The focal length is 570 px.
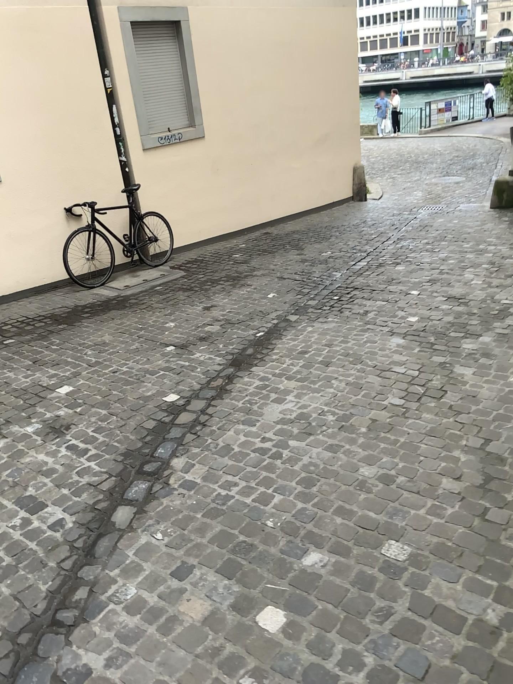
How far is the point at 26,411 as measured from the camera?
3566 millimetres

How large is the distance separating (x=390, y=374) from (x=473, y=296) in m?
1.63

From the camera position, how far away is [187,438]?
3158 mm

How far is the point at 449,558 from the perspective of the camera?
210cm

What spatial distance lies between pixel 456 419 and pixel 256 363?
150cm

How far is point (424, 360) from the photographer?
3818mm

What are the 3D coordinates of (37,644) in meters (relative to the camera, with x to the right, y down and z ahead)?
(-0.75, 1.06, 1.95)

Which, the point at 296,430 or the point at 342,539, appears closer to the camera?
the point at 342,539

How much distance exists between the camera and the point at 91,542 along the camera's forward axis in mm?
2424

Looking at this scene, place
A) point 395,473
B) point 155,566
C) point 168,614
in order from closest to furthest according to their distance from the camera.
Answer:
point 168,614, point 155,566, point 395,473

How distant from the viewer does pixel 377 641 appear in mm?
1800

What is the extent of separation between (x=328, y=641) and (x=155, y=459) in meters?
1.42

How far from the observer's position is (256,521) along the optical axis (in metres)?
2.43

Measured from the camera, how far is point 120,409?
140 inches

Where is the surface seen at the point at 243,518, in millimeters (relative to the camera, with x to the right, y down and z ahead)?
(-53, 793, 2455)

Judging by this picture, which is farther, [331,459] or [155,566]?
[331,459]

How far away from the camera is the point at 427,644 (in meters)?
1.78

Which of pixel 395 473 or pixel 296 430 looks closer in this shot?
pixel 395 473

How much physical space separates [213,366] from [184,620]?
226 centimetres

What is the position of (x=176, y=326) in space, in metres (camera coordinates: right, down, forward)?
(-0.69, -0.07, 4.97)

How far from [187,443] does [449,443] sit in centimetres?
137

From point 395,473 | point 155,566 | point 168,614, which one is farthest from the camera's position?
point 395,473

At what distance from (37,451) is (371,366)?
2.14m
